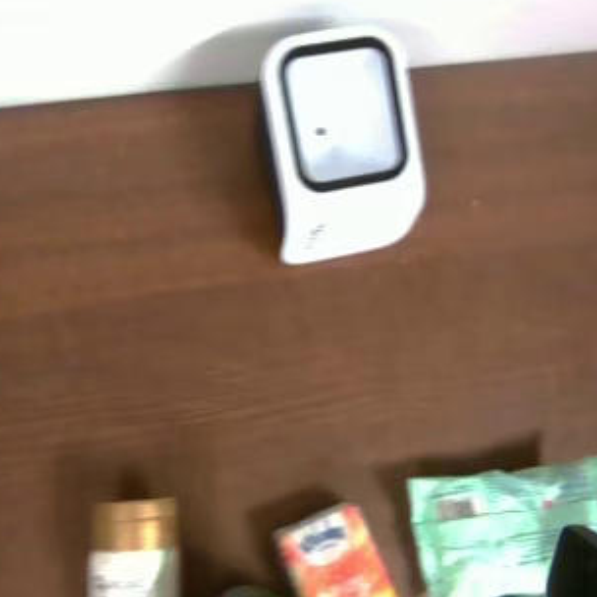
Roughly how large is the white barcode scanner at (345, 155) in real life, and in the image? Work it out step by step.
Physical size ≈ 13.7 cm
Opposite edges: (331, 31), (357, 251)
Size in the image = sqrt((357 - 331)^2 + (251 - 31)^2) = 222 px
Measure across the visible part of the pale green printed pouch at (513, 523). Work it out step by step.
Physical size ≈ 7.1 cm
Opposite edges: (507, 473), (522, 594)
Size in the image = sqrt((522 - 507)^2 + (594 - 473)^2) = 122 px
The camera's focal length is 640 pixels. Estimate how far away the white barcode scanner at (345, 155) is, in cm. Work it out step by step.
Distance = focal length * physical size / size in the image = 640 * 13.7 / 222 = 39.5 cm
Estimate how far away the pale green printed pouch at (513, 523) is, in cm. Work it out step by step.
Distance = focal length * physical size / size in the image = 640 * 7.1 / 122 = 37.2 cm
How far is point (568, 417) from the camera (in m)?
0.436
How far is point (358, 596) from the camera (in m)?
0.369
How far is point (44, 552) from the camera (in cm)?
38.3
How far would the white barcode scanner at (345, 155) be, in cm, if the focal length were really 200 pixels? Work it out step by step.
Distance = focal length * physical size / size in the image = 200 * 13.7 / 222 = 12.3 cm
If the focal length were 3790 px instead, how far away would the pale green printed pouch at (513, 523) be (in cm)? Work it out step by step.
Distance = focal length * physical size / size in the image = 3790 * 7.1 / 122 = 220.6 cm
